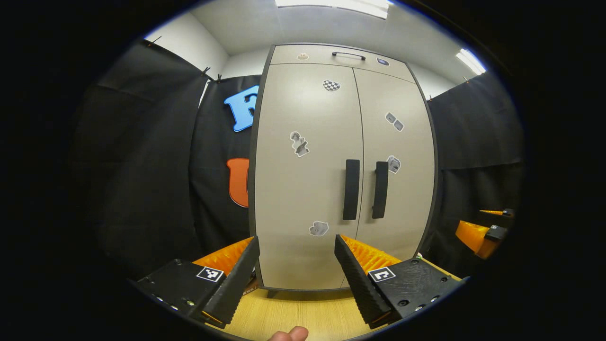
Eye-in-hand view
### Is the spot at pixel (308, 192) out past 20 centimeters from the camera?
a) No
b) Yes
b) Yes

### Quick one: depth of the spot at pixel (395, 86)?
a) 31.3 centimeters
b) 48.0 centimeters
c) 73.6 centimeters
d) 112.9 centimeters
a) 31.3 centimeters

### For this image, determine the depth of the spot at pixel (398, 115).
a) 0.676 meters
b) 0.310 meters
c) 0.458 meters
b) 0.310 meters

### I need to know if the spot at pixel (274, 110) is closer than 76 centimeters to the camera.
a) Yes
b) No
a) Yes

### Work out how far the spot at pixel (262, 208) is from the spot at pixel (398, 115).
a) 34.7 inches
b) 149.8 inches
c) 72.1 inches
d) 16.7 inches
d) 16.7 inches

